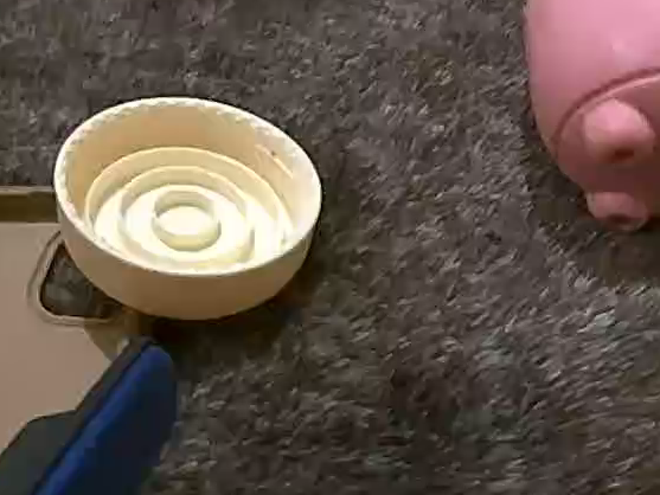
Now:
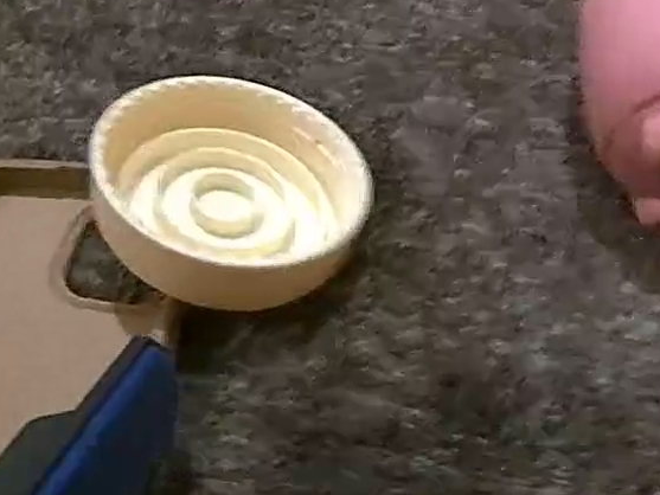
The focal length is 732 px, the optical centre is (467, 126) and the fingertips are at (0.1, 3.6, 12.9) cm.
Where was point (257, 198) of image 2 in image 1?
[216, 211]
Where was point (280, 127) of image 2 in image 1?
[239, 142]
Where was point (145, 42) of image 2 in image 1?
[114, 68]
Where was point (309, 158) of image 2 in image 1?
[267, 170]
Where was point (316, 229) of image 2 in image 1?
[274, 238]
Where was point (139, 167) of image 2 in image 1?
[103, 188]
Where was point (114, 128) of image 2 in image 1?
[76, 151]
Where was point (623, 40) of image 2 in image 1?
[563, 38]
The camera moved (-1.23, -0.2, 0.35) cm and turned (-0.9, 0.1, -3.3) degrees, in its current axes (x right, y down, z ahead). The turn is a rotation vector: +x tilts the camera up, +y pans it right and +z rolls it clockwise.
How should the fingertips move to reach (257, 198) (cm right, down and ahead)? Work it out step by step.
Same point in image 1: (216, 211)
Lens distortion: too large to triangulate
Depth ~ 14.7 cm
Right of the camera ~ -4.4 cm
Down from the camera ~ 1.5 cm
From the fingertips = (right, down, depth) - fingertips = (-4.4, 1.5, 14.7) - (0.1, 3.6, 12.9) = (-4.5, -2.1, 1.8) cm
Between the fingers? no
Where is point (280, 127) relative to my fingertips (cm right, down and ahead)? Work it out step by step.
Same point in image 1: (239, 142)
Lens distortion: too large to triangulate
Depth ~ 16.7 cm
Right of the camera = (x - centre x) * depth / focal length = (280 - 467) * 16.7 / 732 = -4.3 cm
Down from the camera = (y - centre y) * depth / focal length = (127 - 126) * 16.7 / 732 = 0.0 cm
From the fingertips = (right, down, depth) - fingertips = (-4.3, 0.0, 16.7) - (0.1, 3.6, 12.9) = (-4.4, -3.6, 3.8) cm
Between the fingers? no
